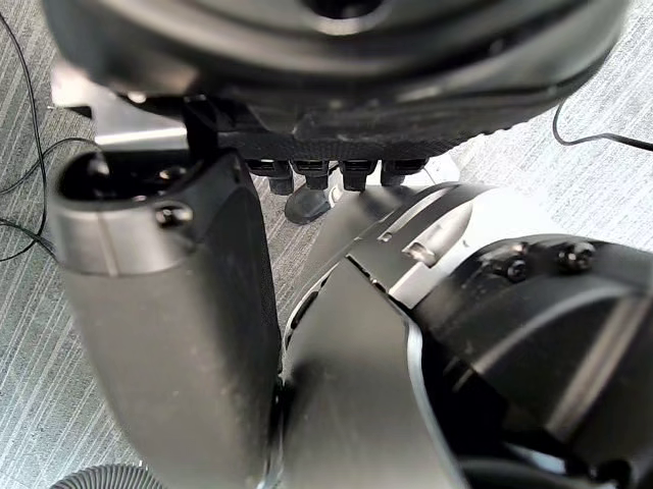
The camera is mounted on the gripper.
For the spot at 84,397 and the spot at 617,340, how much farther from the camera is the first, in centimetres? Format: JSON
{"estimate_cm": 68.3}

For the spot at 624,249 and the spot at 240,121, how much farther from the camera is the first, in centimetres? Format: JSON
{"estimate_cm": 2.1}

Between the spot at 553,325 and the spot at 617,340, what's the distance, in centimetres? Format: JSON
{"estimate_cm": 1.3}

Can you tell how far the spot at 95,443 is from the camera, in centimetres? Format: JSON
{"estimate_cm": 79.1}

